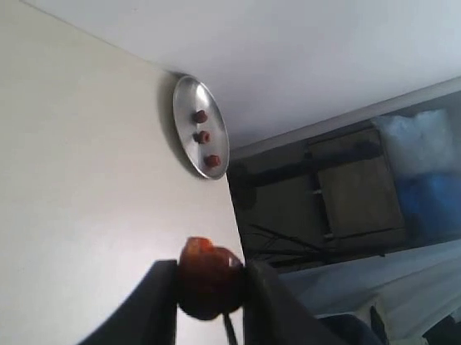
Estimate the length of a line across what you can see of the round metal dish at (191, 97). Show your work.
Actual size ≈ 20.5 cm
Opposite edges: (183, 76), (217, 178)
Size in pixels = √((217 - 183)² + (178 - 76)²) = 108 px
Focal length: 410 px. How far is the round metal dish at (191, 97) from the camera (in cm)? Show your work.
Depth = focal length · actual size / size in pixels = 410 · 20.5 / 108 = 77.8 cm
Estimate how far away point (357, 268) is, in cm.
214.6
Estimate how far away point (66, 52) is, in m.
0.538
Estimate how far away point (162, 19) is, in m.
0.599
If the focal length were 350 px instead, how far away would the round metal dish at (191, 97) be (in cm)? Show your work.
Depth = focal length · actual size / size in pixels = 350 · 20.5 / 108 = 66.4 cm
